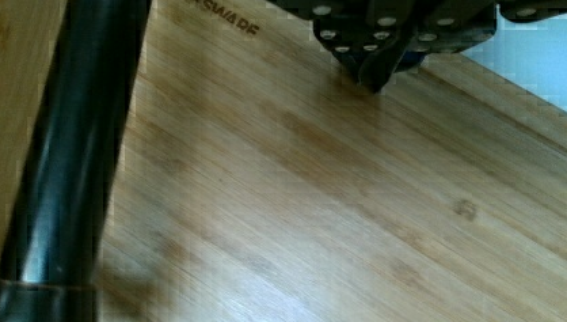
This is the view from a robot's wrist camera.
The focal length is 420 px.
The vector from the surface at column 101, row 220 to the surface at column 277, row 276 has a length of 8.2 cm.
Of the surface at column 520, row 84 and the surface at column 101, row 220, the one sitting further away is the surface at column 520, row 84.
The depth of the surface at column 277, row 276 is 17.3 cm.
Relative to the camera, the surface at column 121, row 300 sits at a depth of 17.2 cm.
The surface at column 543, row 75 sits 19.0 cm from the camera.
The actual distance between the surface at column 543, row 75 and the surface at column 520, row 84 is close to 1.2 cm.
